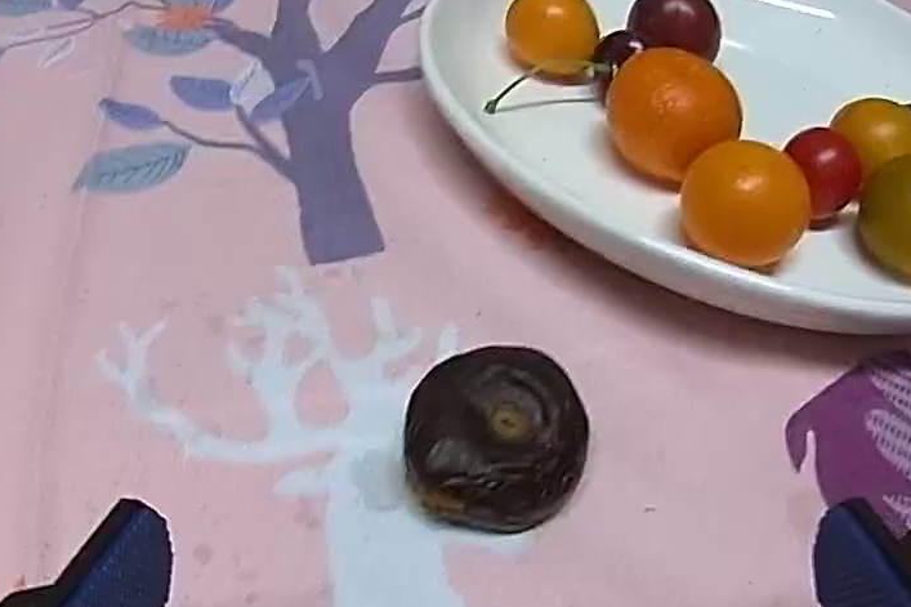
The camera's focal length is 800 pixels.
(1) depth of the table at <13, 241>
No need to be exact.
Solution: Approximately 23 centimeters.
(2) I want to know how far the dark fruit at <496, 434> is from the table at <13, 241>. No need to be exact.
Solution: Around 17 centimeters.
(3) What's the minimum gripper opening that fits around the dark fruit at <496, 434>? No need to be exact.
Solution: Maybe 4 centimeters.
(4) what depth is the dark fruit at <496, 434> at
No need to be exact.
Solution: Depth: 18 centimeters.
